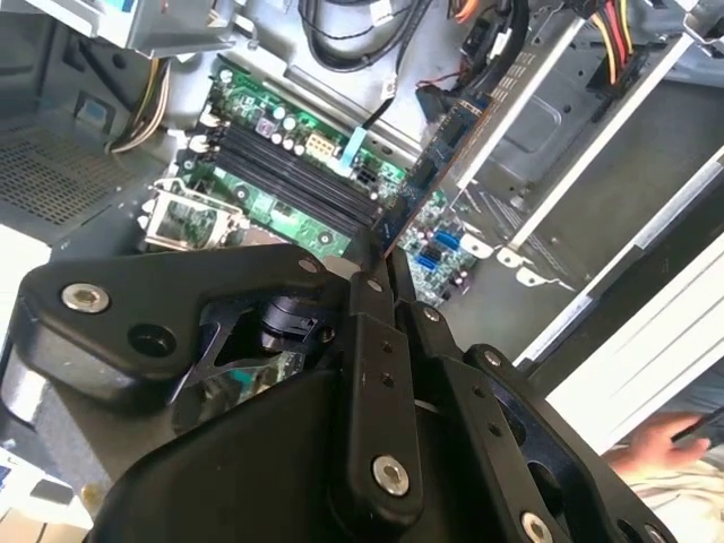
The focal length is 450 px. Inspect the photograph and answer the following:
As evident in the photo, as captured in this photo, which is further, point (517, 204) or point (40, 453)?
point (517, 204)

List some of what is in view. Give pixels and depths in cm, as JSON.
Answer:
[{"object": "ram", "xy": [447, 158], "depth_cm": 13.7}]

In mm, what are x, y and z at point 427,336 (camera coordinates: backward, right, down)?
(-112, 16, 16)

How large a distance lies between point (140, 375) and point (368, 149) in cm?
29.9

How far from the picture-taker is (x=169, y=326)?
0.073 m

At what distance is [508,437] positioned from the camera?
0.081m

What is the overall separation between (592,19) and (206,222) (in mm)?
294

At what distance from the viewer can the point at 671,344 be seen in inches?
17.99

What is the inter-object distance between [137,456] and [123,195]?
0.878ft

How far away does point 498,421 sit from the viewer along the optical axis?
84mm

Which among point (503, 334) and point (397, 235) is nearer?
point (397, 235)

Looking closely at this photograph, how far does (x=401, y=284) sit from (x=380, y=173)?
0.222m

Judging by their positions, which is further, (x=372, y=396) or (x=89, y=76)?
(x=89, y=76)

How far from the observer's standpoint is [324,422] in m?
0.075

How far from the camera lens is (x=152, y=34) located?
18.7 centimetres

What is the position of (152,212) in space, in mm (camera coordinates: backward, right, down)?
(-332, -156, -44)

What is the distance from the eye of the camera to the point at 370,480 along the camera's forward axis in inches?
2.37

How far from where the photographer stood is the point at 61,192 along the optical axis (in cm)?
25.6
